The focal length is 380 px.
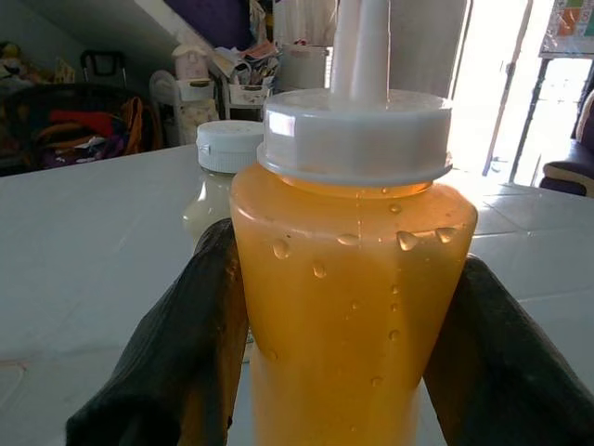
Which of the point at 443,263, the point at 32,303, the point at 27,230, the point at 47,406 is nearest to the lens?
the point at 443,263

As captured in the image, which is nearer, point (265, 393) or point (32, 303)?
point (265, 393)

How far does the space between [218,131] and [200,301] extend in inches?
4.76

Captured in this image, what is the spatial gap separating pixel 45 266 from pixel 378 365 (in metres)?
0.321

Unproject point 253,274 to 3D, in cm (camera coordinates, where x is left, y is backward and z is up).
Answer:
(0.8, -6.8, -1.0)

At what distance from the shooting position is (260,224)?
62 mm

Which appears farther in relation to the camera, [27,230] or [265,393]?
[27,230]

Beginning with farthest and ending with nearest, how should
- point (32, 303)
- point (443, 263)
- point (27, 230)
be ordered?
point (27, 230), point (32, 303), point (443, 263)

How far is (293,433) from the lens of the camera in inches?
3.18

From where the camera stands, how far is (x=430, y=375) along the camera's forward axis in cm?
7.8

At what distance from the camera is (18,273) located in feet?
0.955

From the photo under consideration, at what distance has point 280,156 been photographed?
6.6 centimetres

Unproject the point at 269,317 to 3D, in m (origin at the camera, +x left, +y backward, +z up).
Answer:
(0.005, -0.070, -0.018)

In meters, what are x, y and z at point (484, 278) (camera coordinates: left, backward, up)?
(-0.036, -0.071, -0.011)

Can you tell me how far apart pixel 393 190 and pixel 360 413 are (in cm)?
4.5

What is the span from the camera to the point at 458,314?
6.9 cm

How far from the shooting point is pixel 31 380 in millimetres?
199

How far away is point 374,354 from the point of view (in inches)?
2.65

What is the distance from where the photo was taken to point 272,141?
67 millimetres

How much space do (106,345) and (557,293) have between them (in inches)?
13.35

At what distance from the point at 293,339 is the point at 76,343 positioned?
211mm
